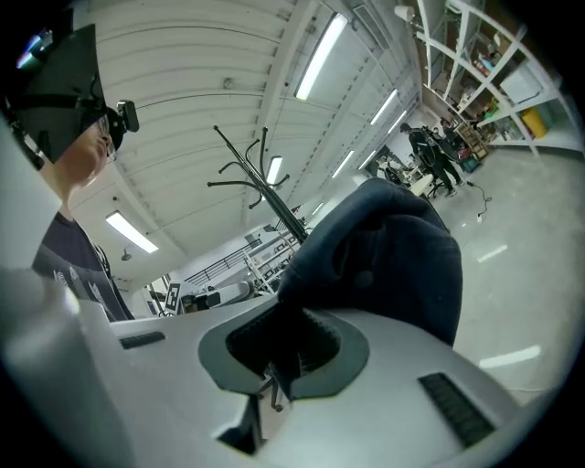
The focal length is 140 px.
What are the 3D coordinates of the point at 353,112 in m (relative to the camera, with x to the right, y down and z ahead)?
(1.592, -2.950, 2.672)

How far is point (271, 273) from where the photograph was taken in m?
3.475

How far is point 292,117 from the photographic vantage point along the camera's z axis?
200.6cm

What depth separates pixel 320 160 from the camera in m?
3.759

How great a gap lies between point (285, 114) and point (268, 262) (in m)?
3.235

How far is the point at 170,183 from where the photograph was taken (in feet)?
5.186

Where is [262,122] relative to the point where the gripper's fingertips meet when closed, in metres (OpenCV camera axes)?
(-0.381, -1.603, 1.559)

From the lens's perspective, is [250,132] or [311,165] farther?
[311,165]

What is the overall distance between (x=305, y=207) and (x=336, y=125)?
2802mm

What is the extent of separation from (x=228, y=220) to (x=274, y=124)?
256.3 cm

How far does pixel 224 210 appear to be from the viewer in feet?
9.891

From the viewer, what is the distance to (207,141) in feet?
4.943

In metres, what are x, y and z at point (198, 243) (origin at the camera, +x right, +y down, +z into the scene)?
(-2.422, 0.359, 3.284)

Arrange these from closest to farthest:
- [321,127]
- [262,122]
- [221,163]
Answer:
[262,122] < [221,163] < [321,127]

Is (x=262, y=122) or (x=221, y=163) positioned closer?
(x=262, y=122)

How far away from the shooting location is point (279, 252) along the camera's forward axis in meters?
3.706

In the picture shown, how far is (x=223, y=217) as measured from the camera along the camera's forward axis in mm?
3195

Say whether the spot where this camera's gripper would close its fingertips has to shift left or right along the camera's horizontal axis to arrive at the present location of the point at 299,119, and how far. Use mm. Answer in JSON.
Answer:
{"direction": "right", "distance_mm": 179}

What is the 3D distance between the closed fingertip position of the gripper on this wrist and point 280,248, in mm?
3754

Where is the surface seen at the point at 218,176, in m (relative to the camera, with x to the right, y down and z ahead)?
(-1.233, -0.927, 2.164)

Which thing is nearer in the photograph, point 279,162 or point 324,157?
point 279,162

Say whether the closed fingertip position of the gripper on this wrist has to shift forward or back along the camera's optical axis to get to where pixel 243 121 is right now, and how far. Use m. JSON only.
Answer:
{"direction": "forward", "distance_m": 1.475}

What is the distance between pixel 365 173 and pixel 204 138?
5344 mm

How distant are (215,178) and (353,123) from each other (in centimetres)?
381.2

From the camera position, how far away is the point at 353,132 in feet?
11.558

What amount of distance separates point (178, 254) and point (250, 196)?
2.298 metres

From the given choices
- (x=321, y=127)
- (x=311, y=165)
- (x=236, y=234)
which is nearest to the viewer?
(x=321, y=127)
